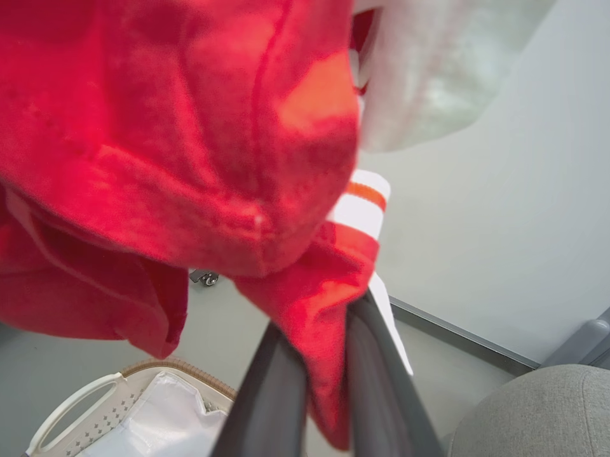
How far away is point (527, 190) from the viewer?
0.488 metres

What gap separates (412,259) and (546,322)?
0.900ft

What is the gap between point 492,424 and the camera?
1.171ft

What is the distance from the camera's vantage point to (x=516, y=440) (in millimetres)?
306

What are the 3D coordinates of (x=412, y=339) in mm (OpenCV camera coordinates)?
(252, 261, 722)

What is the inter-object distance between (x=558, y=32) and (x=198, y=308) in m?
0.783

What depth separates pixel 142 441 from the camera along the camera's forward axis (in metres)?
0.431

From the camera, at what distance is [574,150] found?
1.428ft

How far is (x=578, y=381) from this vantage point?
1.031ft

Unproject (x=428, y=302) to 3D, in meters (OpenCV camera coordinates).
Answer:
(0.271, 0.162, 0.671)

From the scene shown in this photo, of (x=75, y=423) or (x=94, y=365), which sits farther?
(x=94, y=365)

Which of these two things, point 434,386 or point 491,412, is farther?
point 434,386

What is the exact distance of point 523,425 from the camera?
31.3 centimetres

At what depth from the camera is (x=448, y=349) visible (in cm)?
71.3

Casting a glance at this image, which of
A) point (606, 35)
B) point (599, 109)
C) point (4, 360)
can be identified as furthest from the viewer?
point (4, 360)

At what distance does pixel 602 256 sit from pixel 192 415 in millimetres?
685

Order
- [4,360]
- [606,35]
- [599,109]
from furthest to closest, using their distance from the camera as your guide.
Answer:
[4,360]
[599,109]
[606,35]

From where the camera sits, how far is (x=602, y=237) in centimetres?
46.9

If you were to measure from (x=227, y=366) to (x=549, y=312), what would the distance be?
622 mm

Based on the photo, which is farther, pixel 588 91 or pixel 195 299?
pixel 195 299

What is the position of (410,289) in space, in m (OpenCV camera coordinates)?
(0.231, 0.135, 0.676)

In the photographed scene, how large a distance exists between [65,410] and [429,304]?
25.02 inches

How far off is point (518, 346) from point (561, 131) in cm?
43.8
